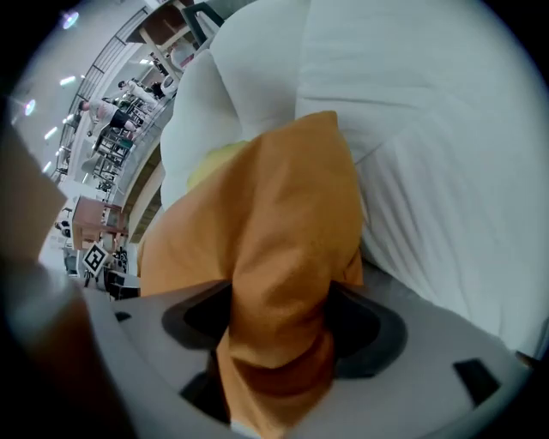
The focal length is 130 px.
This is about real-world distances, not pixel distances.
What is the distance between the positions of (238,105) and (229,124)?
0.06 metres

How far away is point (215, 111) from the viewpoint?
254mm

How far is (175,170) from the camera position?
34.8 centimetres

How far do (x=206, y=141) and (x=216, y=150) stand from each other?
0.04 meters

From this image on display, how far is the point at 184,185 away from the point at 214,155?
14.3 centimetres

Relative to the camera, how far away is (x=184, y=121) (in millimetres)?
266

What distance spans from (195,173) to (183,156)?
7.7 cm

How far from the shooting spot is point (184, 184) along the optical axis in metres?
0.36

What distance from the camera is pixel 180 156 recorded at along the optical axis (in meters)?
0.32

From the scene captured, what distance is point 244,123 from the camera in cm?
27.0

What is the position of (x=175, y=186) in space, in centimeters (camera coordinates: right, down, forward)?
(-34.2, -10.8, 36.8)

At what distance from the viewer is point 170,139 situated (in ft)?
0.99

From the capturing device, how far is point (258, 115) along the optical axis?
235 mm

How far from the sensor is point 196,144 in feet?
1.00

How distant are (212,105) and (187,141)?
12.5 cm

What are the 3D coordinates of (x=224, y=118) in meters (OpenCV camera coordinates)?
(-0.133, -0.255, 0.271)

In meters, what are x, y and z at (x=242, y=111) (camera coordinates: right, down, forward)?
(-0.078, -0.247, 0.243)
